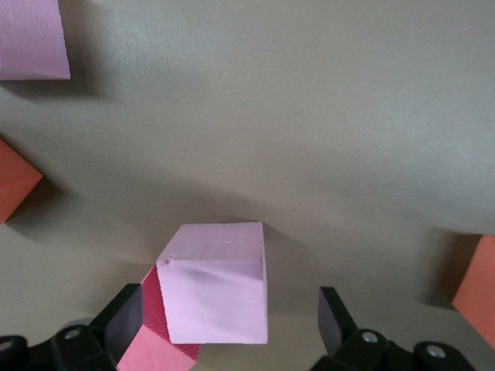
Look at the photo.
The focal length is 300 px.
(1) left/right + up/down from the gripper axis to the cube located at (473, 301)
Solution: Aligning the claw with the cube located at (473, 301) in the tool frame takes 173 millimeters to the right and 25 millimeters down.
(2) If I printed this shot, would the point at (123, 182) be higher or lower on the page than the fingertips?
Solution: The point at (123, 182) is higher in the shot.
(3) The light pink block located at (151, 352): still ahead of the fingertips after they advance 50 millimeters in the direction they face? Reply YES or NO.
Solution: NO.
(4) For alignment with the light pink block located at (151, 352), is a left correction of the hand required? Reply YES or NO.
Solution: YES.
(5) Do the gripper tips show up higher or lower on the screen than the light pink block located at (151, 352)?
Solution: The gripper tips are higher in the image.
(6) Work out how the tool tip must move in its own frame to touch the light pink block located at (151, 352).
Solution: Shift 54 millimeters to the left, 47 millimeters down and 27 millimeters forward.
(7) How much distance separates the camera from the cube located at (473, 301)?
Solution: Depth: 217 millimeters.
